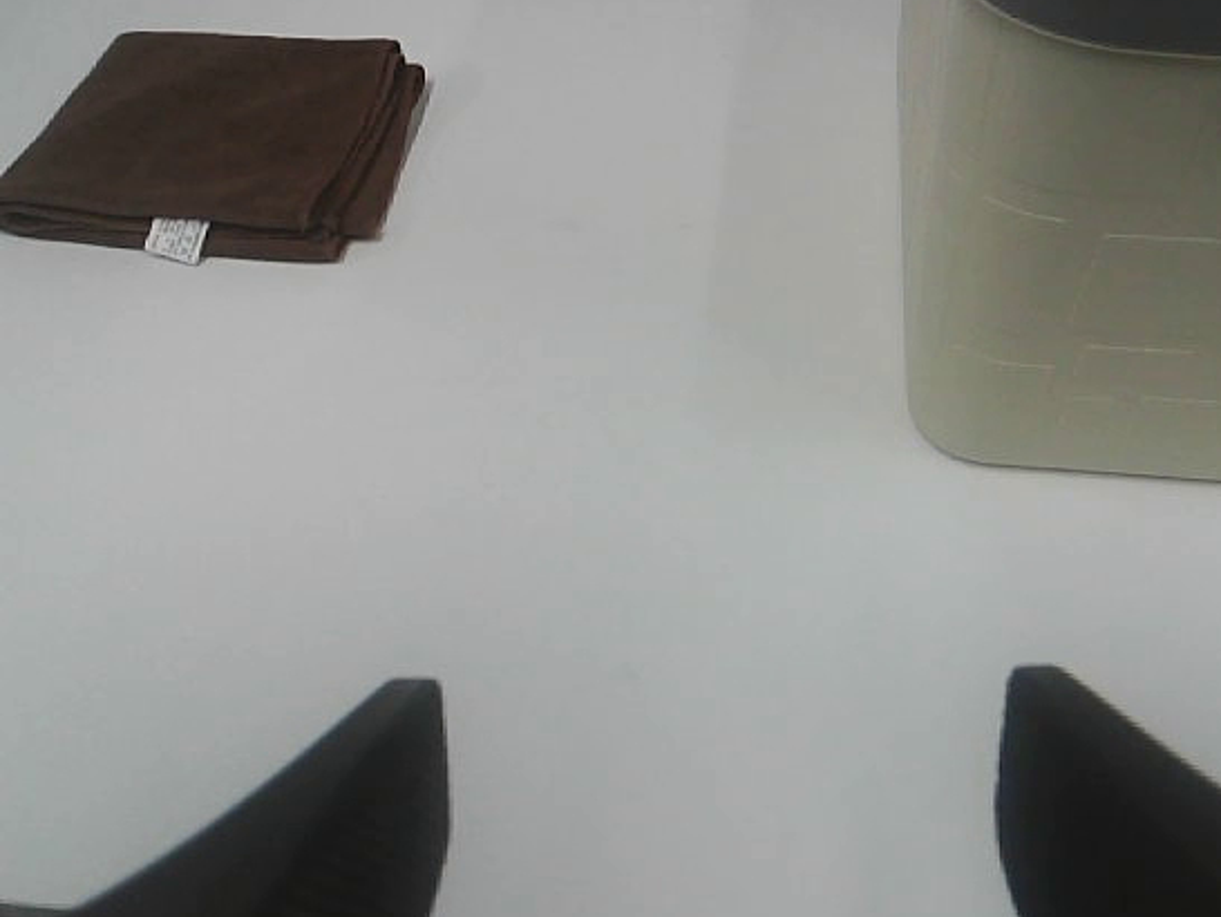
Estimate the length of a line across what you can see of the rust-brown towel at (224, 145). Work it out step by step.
Real span ≈ 17.3 cm
Opposite edges: (36, 138), (400, 153)
Span in the image = sqrt((400 - 36)^2 + (153 - 138)^2) = 364 px
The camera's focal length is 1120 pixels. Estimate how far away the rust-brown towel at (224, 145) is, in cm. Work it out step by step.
Depth = focal length * real span / span in the image = 1120 * 17.3 / 364 = 53.2 cm
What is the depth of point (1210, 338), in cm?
37.6
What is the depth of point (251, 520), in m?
0.43
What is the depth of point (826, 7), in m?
0.68
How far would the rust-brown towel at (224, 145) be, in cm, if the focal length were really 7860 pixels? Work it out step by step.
Depth = focal length * real span / span in the image = 7860 * 17.3 / 364 = 373.6 cm
